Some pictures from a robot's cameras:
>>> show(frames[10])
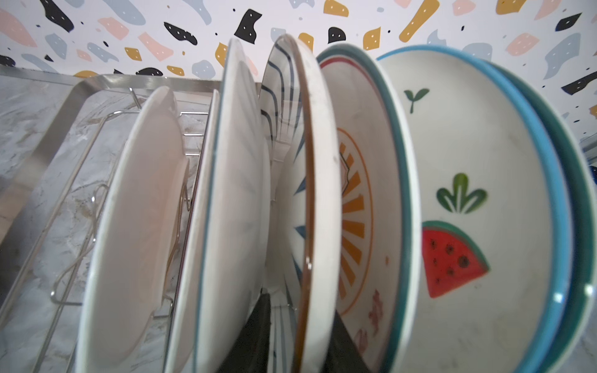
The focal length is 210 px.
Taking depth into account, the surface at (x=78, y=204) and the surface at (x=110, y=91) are 19.1 cm apart.
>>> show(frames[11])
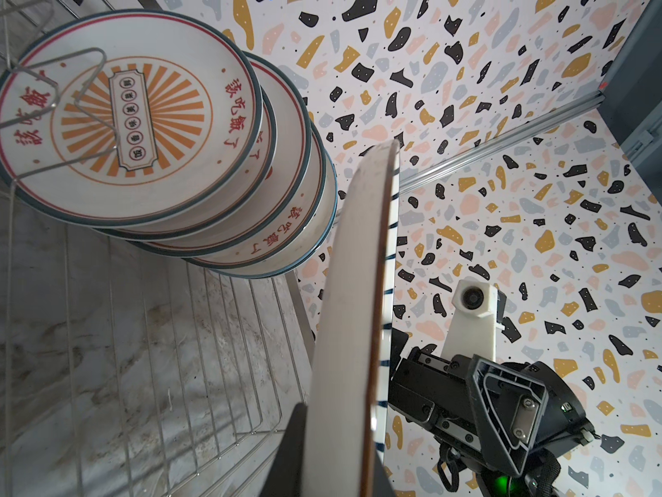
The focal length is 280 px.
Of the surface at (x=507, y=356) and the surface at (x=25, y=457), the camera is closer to the surface at (x=25, y=457).
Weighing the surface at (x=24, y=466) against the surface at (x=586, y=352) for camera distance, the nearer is the surface at (x=24, y=466).
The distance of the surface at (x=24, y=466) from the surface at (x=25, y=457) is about 0.4 cm.
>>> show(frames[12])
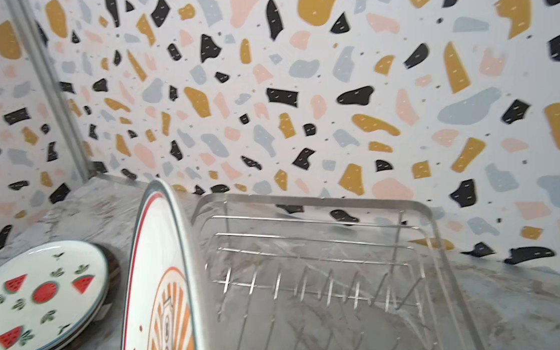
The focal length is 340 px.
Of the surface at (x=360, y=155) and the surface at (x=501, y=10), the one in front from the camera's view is the surface at (x=501, y=10).
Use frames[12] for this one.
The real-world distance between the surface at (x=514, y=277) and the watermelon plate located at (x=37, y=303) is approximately 66.6 cm.
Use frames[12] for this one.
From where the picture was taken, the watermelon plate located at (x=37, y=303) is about 42.9 cm away.
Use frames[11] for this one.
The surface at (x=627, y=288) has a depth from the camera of 69.6 cm.
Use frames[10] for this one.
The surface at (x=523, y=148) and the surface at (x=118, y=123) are 42.2 cm apart.
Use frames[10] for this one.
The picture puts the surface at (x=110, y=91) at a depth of 33.9 cm.
